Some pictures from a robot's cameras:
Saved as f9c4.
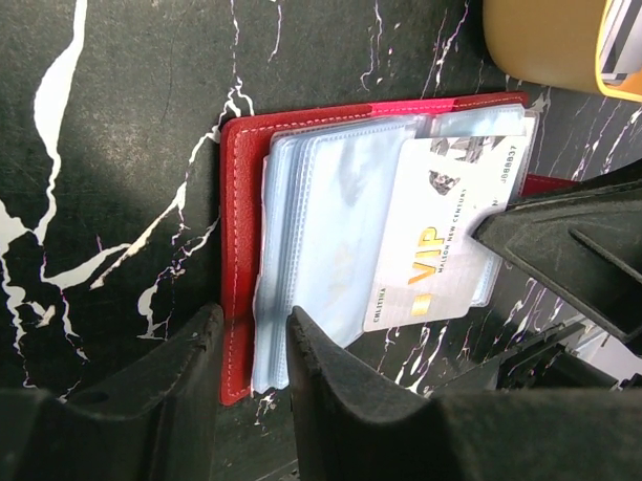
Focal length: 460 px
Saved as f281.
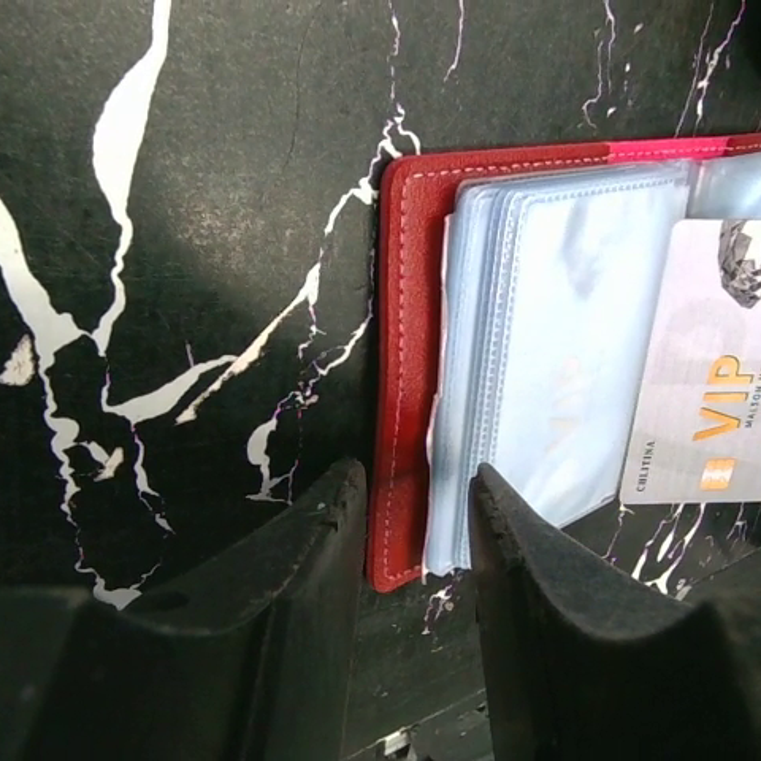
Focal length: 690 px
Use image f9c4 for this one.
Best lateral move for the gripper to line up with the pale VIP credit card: right.
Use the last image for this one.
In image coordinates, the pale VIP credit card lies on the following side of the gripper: right.
